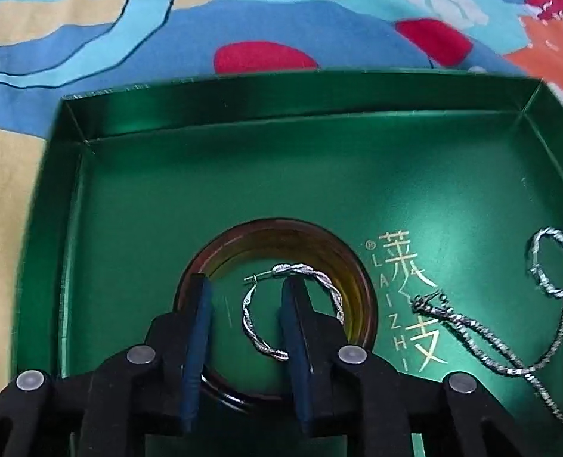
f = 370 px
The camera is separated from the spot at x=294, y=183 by 17.1 cm.
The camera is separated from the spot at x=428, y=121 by 19.9 cm.
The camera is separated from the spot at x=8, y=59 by 20.6 cm.
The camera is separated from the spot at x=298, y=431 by 12.0 cm.
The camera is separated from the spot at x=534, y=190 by 18.4 cm.
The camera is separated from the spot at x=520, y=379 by 13.2 cm.
